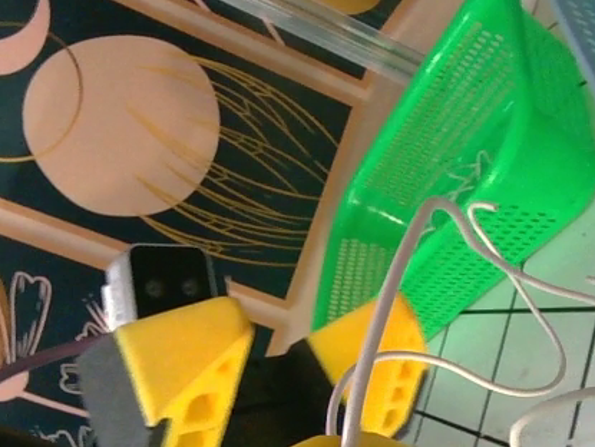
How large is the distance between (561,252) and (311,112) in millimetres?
507

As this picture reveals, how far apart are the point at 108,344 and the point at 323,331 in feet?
0.346

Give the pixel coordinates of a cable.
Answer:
(369,353)

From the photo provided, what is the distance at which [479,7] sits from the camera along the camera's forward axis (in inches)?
20.27

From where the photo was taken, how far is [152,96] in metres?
0.800

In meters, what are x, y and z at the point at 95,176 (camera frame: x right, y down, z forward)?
(-0.265, -0.060, 0.767)

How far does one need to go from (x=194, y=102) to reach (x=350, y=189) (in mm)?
264

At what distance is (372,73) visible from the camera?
2.873 ft

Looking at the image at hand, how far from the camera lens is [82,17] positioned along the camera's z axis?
2.607 feet

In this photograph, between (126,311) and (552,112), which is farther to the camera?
(552,112)

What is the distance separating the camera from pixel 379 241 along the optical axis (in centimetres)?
70.9

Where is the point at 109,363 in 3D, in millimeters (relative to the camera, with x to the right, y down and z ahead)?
(-56, 42, 172)

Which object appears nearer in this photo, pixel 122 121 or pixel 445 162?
pixel 445 162

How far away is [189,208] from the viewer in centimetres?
78.7

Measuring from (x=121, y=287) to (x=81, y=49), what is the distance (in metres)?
0.626

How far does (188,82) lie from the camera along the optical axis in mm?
813

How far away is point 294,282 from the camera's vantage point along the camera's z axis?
2.626 feet

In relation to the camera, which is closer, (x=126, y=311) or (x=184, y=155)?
(x=126, y=311)
